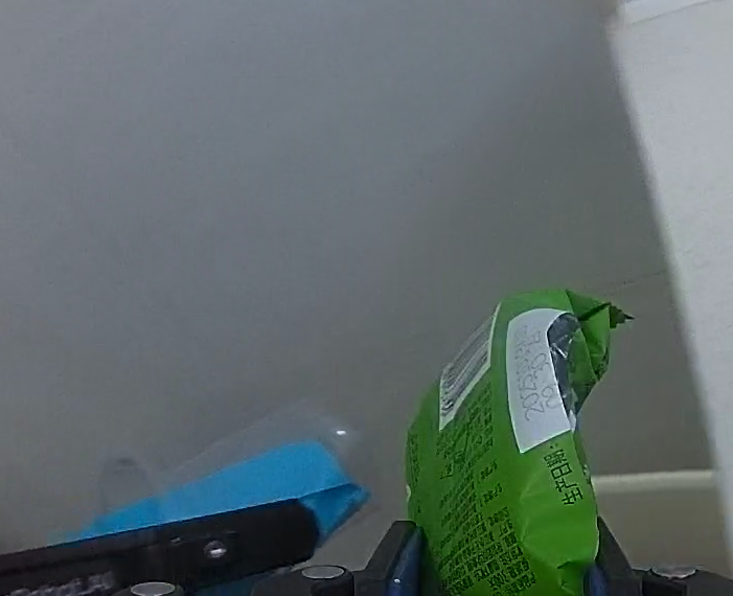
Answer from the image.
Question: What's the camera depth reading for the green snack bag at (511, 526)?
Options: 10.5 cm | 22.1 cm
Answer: 10.5 cm

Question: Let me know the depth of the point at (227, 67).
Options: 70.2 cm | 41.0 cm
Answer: 41.0 cm

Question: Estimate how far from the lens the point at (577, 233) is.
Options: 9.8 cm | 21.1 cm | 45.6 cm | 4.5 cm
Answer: 45.6 cm

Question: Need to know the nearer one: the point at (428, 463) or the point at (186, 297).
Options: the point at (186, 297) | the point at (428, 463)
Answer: the point at (428, 463)

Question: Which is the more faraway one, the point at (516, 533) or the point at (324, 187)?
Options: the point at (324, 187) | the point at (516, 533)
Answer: the point at (324, 187)

